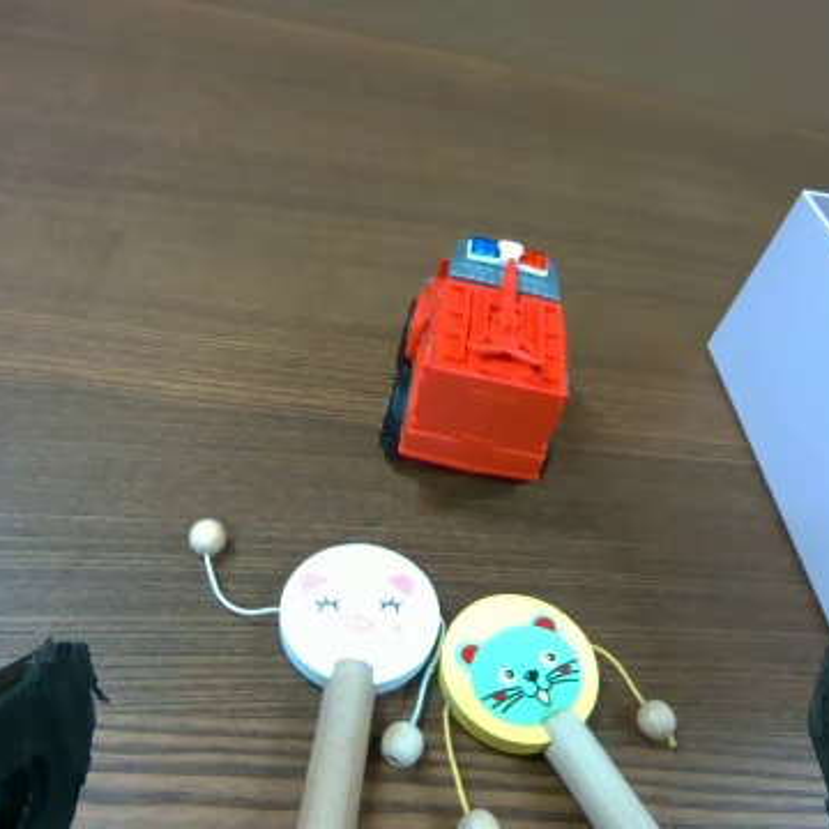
distance from fingertips to the red toy truck located at x=480, y=394?
a: 147 mm
b: 72 mm
c: 601 mm
d: 297 mm
a

